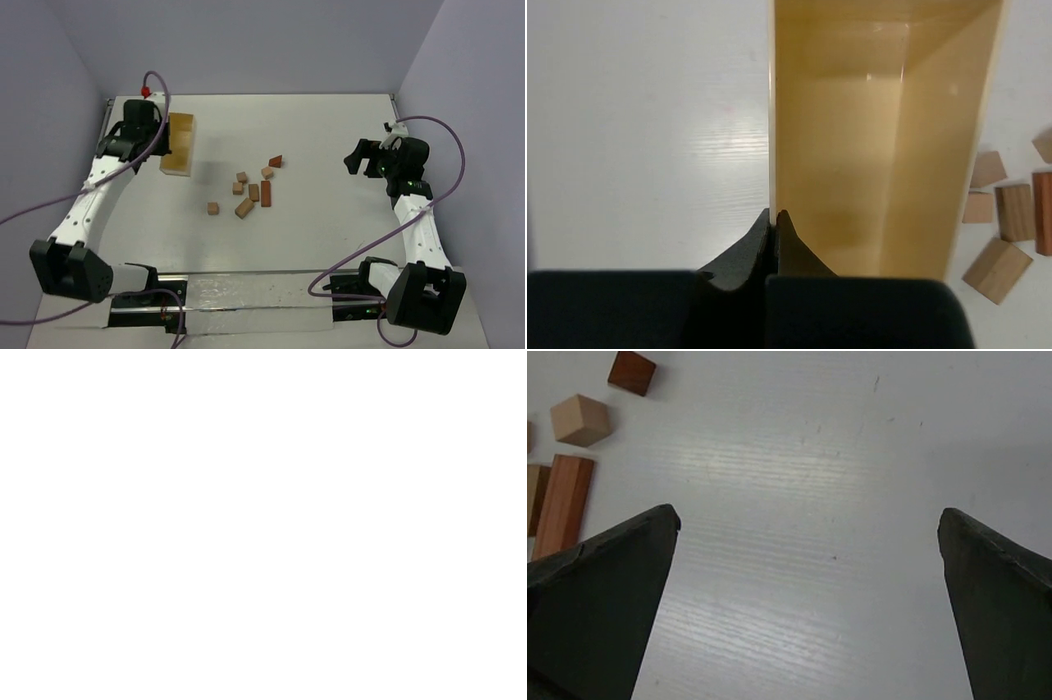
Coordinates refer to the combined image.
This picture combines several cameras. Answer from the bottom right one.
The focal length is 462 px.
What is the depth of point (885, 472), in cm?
30.6
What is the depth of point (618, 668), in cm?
10.9
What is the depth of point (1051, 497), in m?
0.273
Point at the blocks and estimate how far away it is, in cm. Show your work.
Position in the image: (579, 420)
Opposite edges: (577, 394), (585, 447)
Size in pixels = √((585 - 577)² + (447 - 394)²) = 54 px
True size ≈ 4.4 cm
Depth = focal length · true size / size in pixels = 462 · 4.4 / 54 = 37.6 cm
